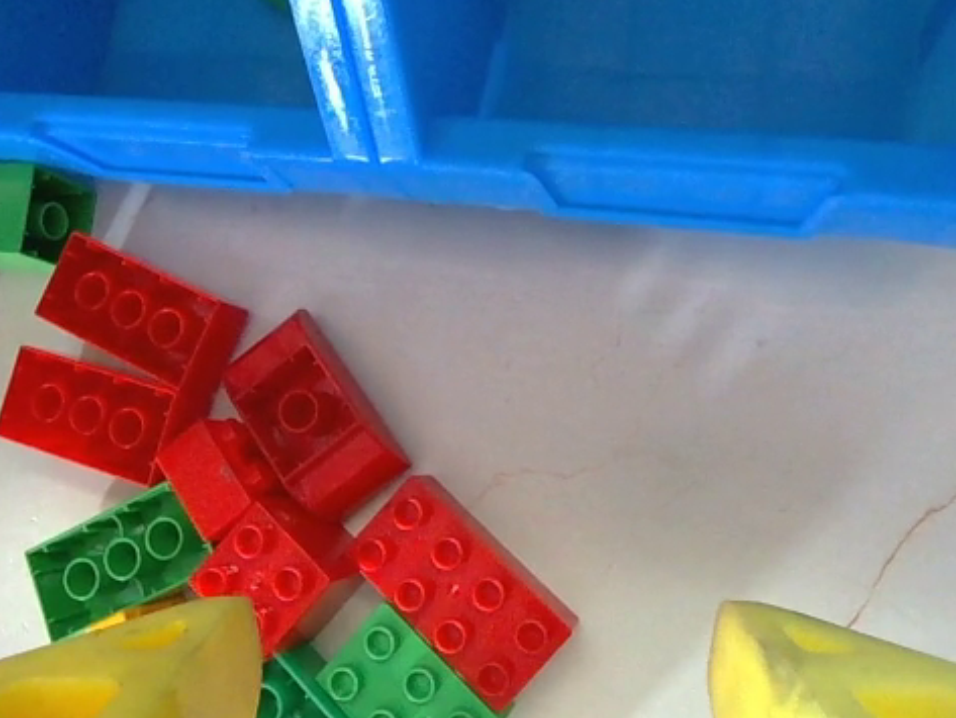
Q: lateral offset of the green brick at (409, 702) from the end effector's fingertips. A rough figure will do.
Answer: 2 cm left
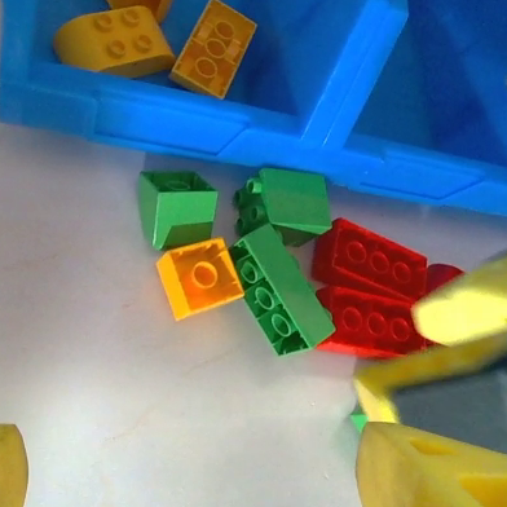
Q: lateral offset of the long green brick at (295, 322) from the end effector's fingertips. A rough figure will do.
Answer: 5 cm right
